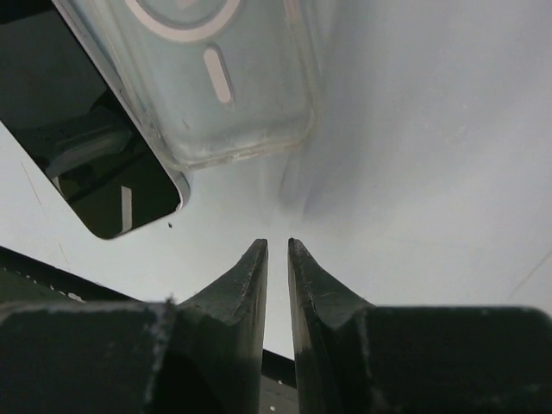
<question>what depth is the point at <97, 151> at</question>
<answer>~171 millimetres</answer>
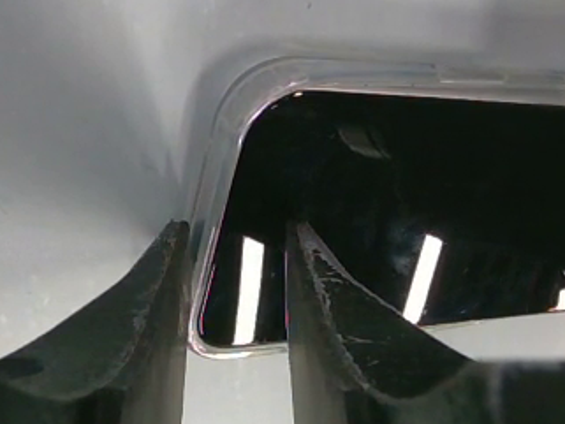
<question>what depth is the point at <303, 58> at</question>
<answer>~140 millimetres</answer>
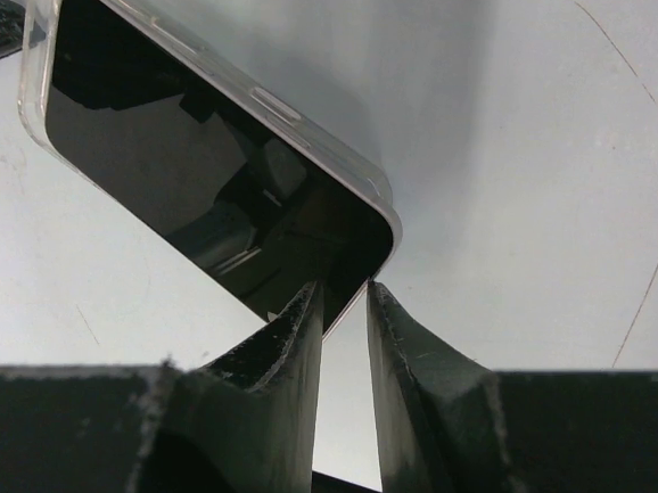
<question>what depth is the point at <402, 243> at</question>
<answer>~170 millimetres</answer>
